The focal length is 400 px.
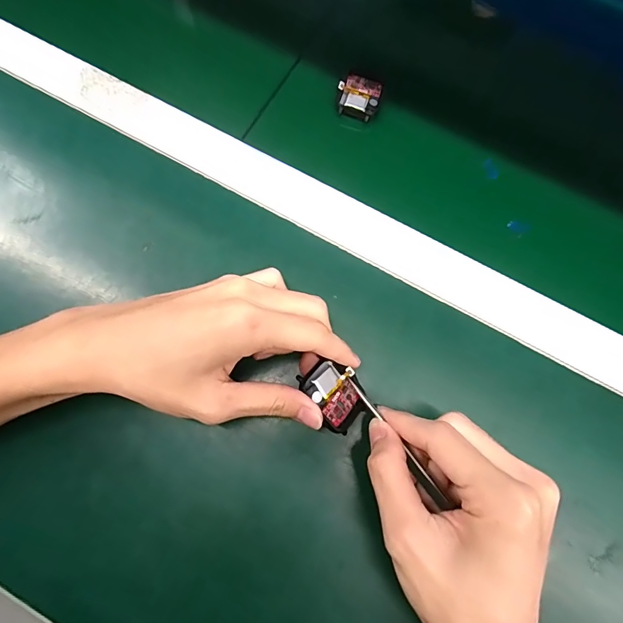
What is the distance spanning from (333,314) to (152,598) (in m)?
0.208

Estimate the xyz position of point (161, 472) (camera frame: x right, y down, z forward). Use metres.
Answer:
(-0.096, 0.103, 0.257)

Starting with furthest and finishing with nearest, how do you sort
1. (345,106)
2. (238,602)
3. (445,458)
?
(345,106) > (238,602) > (445,458)

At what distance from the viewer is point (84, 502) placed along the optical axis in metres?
0.253

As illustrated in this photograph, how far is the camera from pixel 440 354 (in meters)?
0.286

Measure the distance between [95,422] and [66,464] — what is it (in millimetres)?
31

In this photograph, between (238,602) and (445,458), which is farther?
(238,602)

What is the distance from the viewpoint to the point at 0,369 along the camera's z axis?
215 mm

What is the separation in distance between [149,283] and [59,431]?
113mm

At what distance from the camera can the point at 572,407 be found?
0.274 meters

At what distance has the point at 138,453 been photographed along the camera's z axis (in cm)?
26.0

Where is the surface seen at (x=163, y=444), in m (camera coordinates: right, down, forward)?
(-0.096, 0.087, 0.261)

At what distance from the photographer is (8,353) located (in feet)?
0.729

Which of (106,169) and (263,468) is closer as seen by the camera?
(263,468)

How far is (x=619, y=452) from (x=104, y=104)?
18.41 inches

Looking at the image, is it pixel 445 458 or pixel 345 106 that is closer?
pixel 445 458

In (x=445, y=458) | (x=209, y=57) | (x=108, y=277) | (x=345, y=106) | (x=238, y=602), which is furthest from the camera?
(x=209, y=57)

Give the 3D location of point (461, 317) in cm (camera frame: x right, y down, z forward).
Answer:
(10.9, 0.4, 29.1)

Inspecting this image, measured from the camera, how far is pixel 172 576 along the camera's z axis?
0.801 ft

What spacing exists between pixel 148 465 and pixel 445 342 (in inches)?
8.56

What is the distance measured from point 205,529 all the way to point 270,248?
194 millimetres

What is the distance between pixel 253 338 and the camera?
21.4 centimetres

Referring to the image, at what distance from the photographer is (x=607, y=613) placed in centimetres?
24.8
